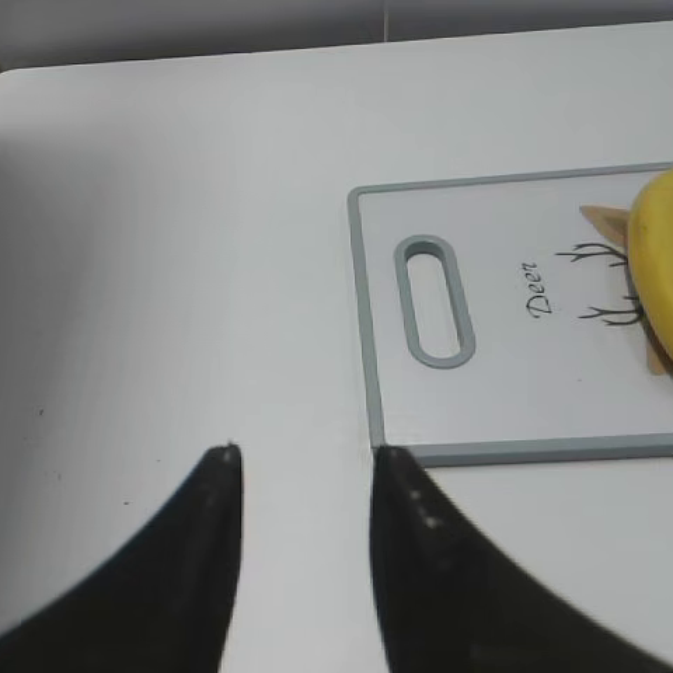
| finger-to-board at (487, 421) gap | 281 mm |
| the slot handle at (433, 297) sideways correction | 85 mm to the right |
| forward distance from the fingertips along the approach axis to the slot handle at (433, 297) | 317 mm |
